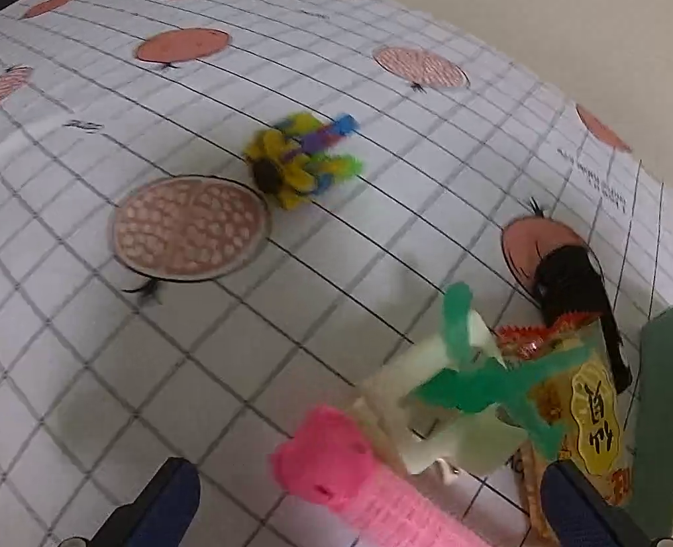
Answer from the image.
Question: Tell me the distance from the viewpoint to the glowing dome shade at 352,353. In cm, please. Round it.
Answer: not in view

